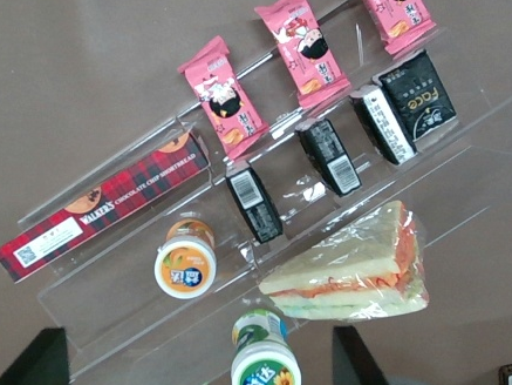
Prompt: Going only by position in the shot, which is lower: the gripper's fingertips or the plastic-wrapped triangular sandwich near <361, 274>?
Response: In the shot, the gripper's fingertips appear lower than the plastic-wrapped triangular sandwich near <361, 274>.

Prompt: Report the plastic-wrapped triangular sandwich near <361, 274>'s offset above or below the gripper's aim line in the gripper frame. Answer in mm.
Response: You'd move 42 mm down.

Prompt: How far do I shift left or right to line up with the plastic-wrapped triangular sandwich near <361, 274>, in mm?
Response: Around 104 mm to the right.

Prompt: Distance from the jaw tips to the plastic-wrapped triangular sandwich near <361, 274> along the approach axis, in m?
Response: Looks like 0.175 m.

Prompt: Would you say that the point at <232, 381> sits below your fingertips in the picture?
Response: Yes.

